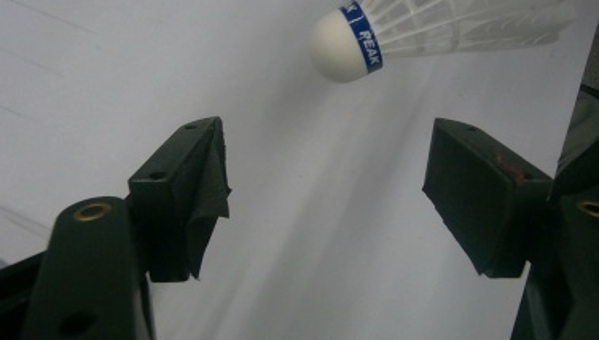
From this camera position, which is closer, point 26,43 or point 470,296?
point 470,296

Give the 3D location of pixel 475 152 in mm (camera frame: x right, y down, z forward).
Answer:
(44, -4, 85)

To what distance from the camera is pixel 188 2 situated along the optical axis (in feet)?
0.694

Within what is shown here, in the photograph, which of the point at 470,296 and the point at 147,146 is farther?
the point at 147,146

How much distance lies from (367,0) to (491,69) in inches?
4.63

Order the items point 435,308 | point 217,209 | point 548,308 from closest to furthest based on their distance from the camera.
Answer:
point 548,308, point 217,209, point 435,308

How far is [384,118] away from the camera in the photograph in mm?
190

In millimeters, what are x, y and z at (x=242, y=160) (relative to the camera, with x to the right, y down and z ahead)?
(-30, -5, 188)

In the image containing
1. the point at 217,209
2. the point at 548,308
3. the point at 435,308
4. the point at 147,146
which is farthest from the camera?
the point at 147,146

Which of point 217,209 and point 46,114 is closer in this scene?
point 217,209

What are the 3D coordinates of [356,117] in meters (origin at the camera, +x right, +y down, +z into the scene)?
(0.032, -0.029, 0.191)

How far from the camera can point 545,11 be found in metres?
0.105

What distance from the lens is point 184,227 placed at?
0.078 meters

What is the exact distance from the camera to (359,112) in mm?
192

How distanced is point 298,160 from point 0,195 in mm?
158

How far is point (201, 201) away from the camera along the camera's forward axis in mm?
89

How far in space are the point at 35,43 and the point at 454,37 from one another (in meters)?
0.231

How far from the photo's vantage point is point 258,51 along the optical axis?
0.203 metres

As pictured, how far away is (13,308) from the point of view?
6.2 centimetres

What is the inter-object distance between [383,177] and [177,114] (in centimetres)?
11.9

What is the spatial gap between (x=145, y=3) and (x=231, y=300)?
0.181 meters

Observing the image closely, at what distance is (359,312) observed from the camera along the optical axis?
0.551 feet

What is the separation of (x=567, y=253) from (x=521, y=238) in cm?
1.4
